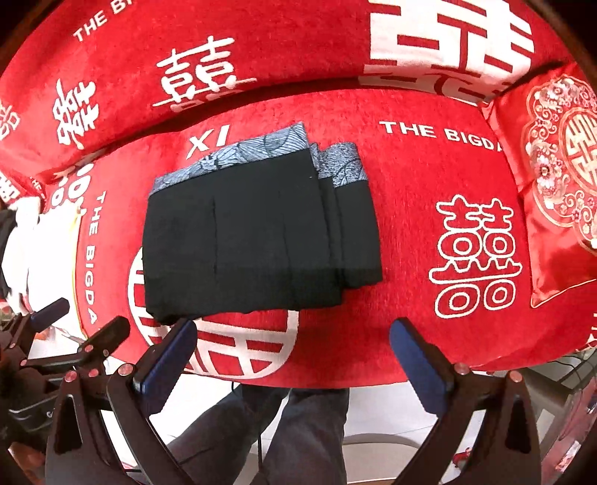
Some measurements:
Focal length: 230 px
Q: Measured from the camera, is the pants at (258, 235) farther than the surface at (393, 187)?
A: no
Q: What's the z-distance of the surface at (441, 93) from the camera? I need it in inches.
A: roughly 11.8in
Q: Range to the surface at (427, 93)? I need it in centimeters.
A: roughly 29.6cm
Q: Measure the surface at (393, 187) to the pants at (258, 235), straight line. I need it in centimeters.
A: roughly 19.0cm
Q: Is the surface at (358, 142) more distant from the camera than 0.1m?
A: yes
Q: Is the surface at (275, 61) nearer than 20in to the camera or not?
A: yes
